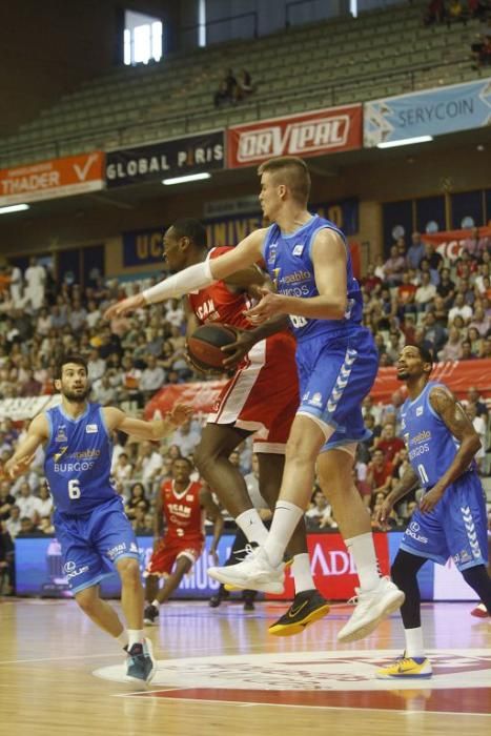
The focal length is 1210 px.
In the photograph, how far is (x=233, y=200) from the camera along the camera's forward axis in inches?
1127

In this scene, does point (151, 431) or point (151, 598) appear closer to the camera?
point (151, 431)

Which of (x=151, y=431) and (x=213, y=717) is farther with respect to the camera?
(x=151, y=431)

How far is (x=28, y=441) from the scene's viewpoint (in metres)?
7.80

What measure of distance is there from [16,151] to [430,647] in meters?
22.0

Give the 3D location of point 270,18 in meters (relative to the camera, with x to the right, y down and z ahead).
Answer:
(0.63, -8.76, 30.23)

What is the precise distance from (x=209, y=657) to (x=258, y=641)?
5.07 ft

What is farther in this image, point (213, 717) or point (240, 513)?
point (240, 513)

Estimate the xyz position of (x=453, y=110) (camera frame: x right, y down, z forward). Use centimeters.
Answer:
(370, -457, 2145)

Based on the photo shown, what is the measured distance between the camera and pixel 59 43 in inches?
1275

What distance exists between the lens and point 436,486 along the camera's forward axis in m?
7.86

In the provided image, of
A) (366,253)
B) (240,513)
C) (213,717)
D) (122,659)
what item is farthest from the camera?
(366,253)

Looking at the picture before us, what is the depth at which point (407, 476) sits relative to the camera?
8.53 meters

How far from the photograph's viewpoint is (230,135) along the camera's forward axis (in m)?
24.3

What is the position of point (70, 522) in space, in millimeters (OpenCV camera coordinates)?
(-1140, 1006, 7879)

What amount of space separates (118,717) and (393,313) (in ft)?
49.2

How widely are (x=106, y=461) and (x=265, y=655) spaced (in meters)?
2.19

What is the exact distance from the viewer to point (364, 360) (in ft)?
20.1

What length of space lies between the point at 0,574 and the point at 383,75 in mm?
12153

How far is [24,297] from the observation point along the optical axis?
28.9 metres

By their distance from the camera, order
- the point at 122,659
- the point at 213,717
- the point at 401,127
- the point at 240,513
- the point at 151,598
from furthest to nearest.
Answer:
the point at 401,127
the point at 151,598
the point at 122,659
the point at 240,513
the point at 213,717

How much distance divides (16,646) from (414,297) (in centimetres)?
1175

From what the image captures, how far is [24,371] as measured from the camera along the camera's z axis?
24656 millimetres
